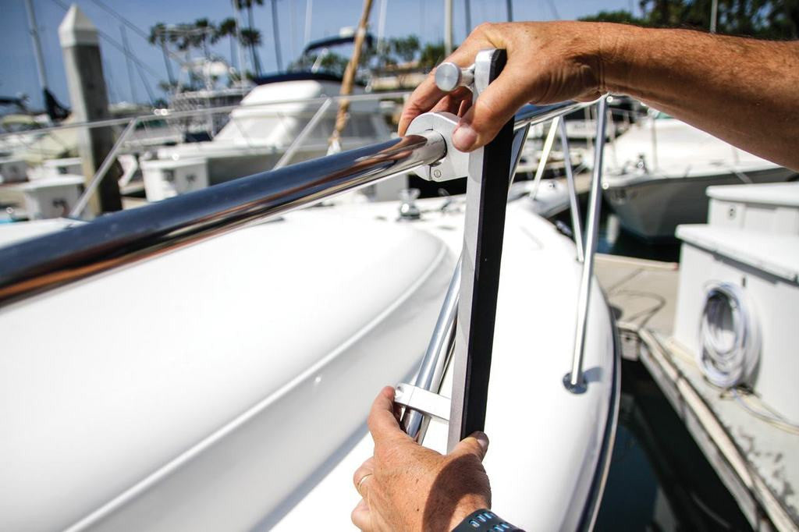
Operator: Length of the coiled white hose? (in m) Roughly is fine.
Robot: 0.4 metres
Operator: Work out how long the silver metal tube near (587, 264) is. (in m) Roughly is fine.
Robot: 0.7 metres
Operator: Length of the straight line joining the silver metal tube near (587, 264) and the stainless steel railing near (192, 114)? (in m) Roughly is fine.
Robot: 2.4 metres
